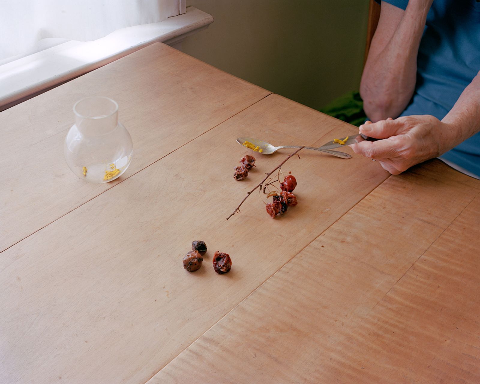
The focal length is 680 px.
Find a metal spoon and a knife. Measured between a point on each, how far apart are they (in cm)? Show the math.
Metal spoon: pixel (274, 148), depth ≈ 101.2 cm
Knife: pixel (348, 141), depth ≈ 101.2 cm
Offset in the image plane ≈ 11.0 cm
Depth offset = 101.2 - 101.2 = 0.0 cm
Straight-line distance = sqrt(offset in the image plane^2 + depth offset^2) = sqrt(11.0^2 + 0.0^2) = 11.0 cm
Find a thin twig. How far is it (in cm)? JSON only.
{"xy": [263, 181], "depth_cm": 94.4}
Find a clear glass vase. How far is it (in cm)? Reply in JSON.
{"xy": [97, 141], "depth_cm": 91.8}
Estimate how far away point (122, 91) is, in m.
1.14
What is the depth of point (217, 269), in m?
0.85
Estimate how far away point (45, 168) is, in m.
0.99
